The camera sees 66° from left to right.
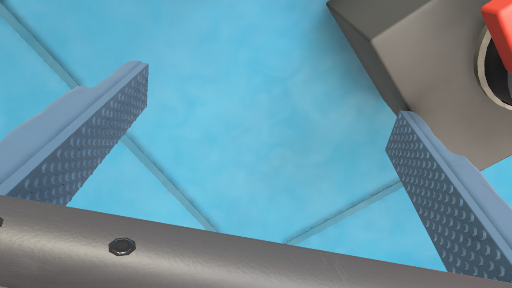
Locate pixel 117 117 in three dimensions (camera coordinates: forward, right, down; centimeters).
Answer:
(16.6, -5.8, -1.1)

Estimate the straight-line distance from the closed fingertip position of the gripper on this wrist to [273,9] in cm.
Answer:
14.0

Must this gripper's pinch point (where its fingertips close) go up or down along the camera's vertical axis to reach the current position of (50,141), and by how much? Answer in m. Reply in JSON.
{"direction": "down", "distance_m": 0.018}

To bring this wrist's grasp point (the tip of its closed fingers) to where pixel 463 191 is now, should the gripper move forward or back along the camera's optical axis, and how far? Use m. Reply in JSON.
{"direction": "back", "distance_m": 0.070}

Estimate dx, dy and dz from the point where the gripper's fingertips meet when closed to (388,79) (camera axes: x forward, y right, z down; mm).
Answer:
(0, 61, -15)

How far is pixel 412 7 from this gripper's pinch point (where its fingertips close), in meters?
0.08

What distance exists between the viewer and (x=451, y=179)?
0.471 ft

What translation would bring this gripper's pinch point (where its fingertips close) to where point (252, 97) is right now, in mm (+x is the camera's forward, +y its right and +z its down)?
(142, -11, -22)

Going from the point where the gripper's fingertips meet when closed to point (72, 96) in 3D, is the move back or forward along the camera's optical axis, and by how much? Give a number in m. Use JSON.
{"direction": "back", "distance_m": 0.059}

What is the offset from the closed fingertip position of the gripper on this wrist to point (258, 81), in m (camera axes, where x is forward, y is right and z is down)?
(0.135, -0.006, -0.035)

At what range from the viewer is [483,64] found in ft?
0.61

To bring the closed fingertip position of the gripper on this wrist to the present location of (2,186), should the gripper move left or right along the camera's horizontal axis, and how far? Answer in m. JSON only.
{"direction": "left", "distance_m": 0.070}

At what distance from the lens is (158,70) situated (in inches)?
13.33

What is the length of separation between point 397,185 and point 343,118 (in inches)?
3.57

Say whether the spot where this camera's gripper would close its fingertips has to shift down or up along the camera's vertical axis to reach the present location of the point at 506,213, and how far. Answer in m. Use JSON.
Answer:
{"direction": "down", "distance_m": 0.041}

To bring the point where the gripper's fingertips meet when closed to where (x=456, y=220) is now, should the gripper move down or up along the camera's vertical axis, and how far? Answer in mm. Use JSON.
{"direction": "down", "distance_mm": 45}

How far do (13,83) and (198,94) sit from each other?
160 millimetres

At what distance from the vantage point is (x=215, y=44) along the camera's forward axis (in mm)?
328

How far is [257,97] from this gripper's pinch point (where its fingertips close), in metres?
0.14

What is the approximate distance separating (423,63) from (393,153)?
4.6cm
